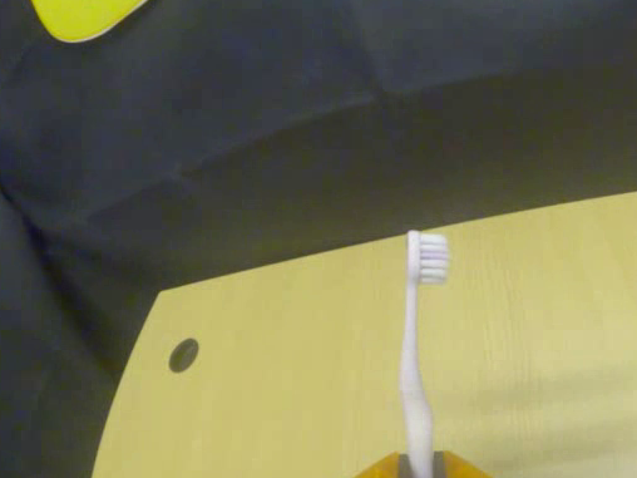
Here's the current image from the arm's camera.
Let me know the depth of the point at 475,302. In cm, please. About 37.5cm.
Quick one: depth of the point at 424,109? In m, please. Roughly 0.392m.
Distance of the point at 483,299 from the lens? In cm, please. That's 37.4cm.
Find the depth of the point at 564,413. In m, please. The camera is 0.238m from the point at 564,413.
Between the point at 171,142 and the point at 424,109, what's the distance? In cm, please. Roughly 31.8cm in a straight line.
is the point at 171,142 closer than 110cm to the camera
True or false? True.
